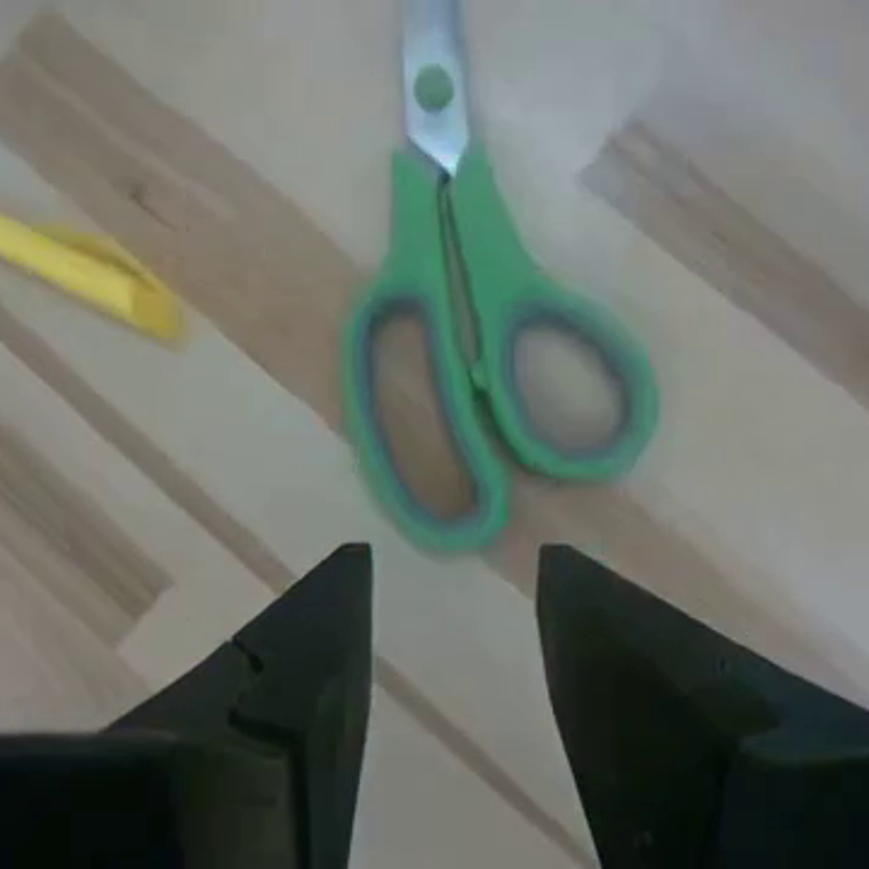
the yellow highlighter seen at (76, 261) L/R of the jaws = left
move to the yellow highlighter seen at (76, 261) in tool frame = 3.7in to the left, then 1.0in up, then 4.8in forward
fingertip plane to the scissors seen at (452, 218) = 4.5in
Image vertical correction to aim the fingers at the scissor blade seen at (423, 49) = up
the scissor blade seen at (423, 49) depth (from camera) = 8.2in
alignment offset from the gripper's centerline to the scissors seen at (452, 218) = 0.3in to the right, then 1.5in up
